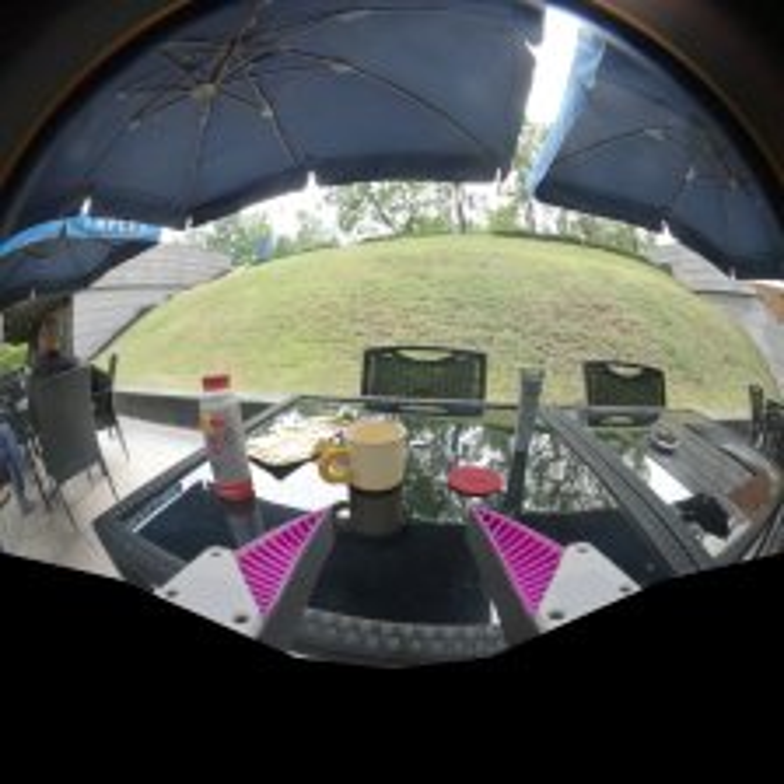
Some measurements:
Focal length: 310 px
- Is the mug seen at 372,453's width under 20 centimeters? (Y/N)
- Y
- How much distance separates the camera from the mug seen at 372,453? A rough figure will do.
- approx. 40 centimeters
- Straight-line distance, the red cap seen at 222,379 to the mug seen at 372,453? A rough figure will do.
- approx. 23 centimeters
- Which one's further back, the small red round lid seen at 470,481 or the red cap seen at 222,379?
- the small red round lid
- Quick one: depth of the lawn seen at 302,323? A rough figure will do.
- approx. 385 centimeters
